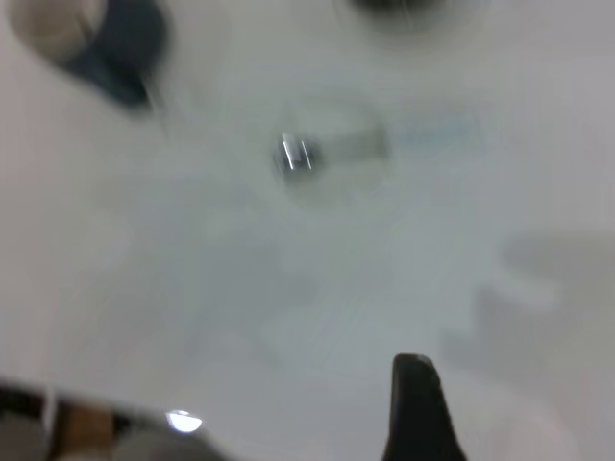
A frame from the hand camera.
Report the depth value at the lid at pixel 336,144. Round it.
42 centimeters.

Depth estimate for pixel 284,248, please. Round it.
43 centimeters.

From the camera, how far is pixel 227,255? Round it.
44 centimeters.

